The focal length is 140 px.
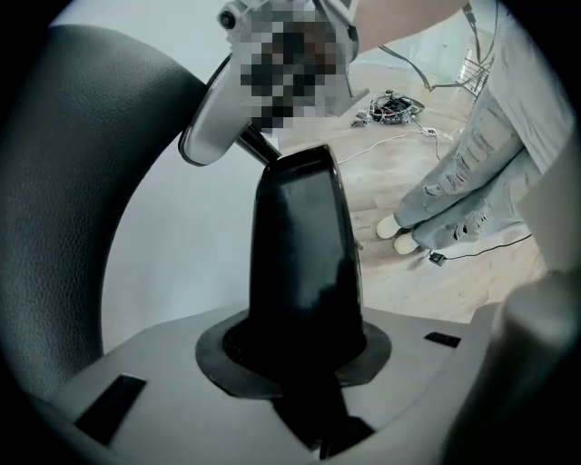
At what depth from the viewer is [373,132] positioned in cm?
80.2

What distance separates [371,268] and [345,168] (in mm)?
577

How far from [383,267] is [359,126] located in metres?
1.023

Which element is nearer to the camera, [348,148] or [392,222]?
[392,222]

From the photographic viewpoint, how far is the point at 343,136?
2.743 feet

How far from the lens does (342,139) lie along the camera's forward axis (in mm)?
829

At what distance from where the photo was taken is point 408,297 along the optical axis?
48.4 cm

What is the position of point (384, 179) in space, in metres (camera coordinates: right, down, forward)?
(0.533, -0.301, 0.675)

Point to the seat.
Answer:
(301, 246)

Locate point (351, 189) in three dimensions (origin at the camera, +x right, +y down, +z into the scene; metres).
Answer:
(0.328, -0.231, 0.697)

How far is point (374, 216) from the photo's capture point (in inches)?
24.79

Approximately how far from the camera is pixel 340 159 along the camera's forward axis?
77.4cm

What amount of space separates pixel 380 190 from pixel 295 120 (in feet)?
3.105

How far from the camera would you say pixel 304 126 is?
953mm

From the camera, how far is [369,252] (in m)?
0.588

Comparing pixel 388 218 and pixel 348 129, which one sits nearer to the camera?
pixel 388 218

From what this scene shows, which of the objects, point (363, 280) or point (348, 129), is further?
point (348, 129)

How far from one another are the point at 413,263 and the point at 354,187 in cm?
49.6
